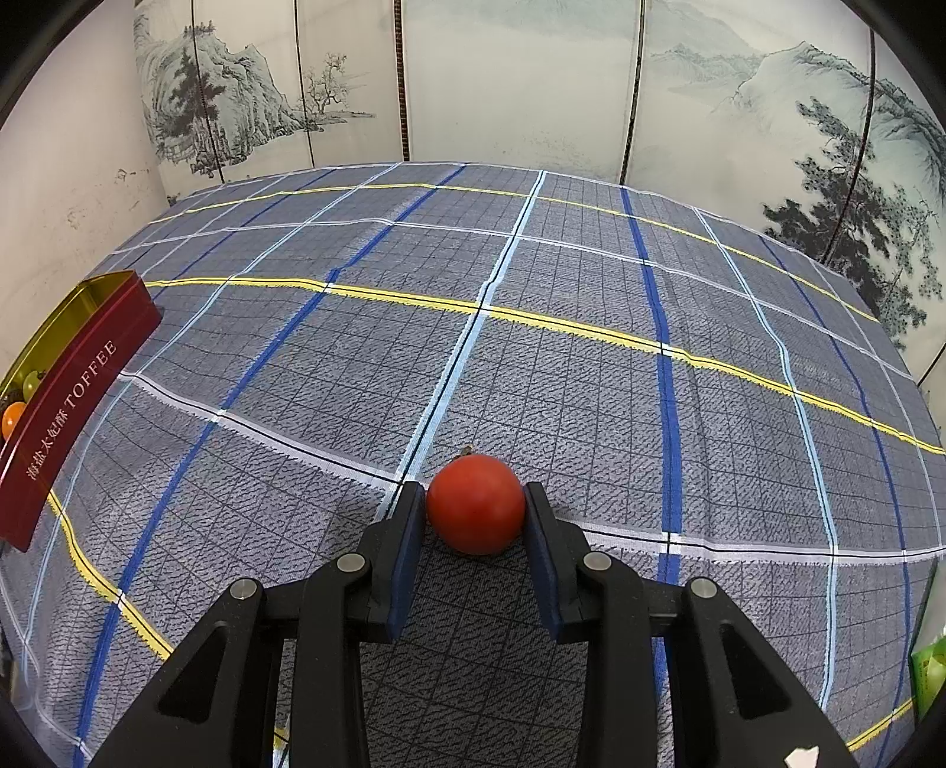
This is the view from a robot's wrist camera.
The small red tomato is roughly 0.031 m across.
